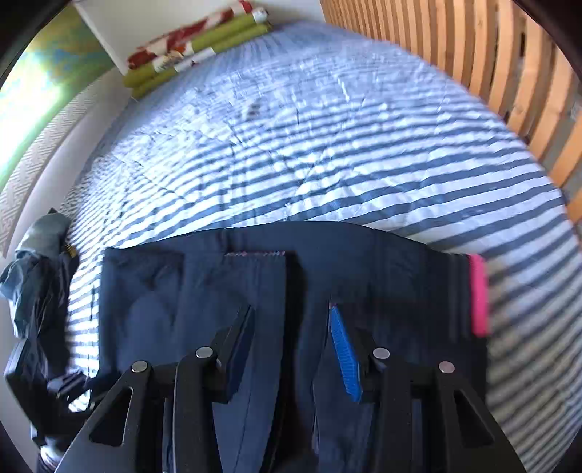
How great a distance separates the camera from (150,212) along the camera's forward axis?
0.27 meters

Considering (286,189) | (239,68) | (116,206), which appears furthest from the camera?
(239,68)

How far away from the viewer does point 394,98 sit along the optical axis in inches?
8.71

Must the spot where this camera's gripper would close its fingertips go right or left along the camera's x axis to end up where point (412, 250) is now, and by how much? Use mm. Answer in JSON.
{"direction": "right", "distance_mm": 85}

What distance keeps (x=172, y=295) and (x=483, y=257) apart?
275mm

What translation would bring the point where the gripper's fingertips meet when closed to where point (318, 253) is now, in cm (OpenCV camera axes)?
(1.9, -3.5, 3.7)

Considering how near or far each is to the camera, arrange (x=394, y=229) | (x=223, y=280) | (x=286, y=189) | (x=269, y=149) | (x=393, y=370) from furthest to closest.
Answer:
(x=269, y=149) → (x=286, y=189) → (x=223, y=280) → (x=394, y=229) → (x=393, y=370)

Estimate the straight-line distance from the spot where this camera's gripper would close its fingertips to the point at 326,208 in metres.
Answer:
0.10

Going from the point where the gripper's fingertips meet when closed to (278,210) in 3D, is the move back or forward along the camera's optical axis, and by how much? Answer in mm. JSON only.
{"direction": "forward", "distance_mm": 71}

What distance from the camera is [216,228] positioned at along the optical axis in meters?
0.21

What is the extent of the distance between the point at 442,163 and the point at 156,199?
352mm

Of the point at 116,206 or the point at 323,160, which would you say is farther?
the point at 116,206

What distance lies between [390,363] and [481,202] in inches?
6.94

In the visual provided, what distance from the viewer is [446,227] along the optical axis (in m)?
0.15

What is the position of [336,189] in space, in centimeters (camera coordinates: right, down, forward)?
(4.0, -5.5, 19.1)

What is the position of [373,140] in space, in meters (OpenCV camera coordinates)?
(0.084, -0.116, 0.202)

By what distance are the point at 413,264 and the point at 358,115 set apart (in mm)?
190

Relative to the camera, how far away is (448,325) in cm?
11.8

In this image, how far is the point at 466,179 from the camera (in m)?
0.16

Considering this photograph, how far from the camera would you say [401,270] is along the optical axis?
141 mm

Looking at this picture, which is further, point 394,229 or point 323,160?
point 323,160

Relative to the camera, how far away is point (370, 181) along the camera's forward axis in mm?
185

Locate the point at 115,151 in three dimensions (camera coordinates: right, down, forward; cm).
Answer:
(-56.9, -32.4, 50.3)

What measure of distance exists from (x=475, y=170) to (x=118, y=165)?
0.69 m

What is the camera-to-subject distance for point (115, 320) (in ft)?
0.66

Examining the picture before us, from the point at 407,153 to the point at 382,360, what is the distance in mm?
195

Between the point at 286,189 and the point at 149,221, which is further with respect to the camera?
the point at 149,221
